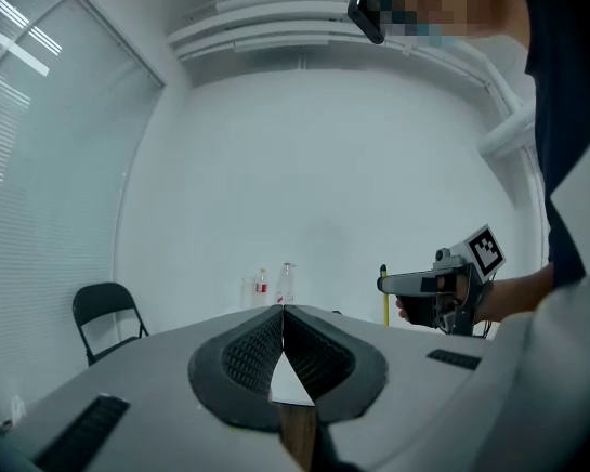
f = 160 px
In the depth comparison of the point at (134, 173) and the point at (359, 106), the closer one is the point at (134, 173).
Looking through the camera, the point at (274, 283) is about 928 millimetres away.
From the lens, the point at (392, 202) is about 936 millimetres away.
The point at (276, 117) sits 1016 millimetres from the camera.
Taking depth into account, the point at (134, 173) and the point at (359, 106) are 1746 millimetres apart.
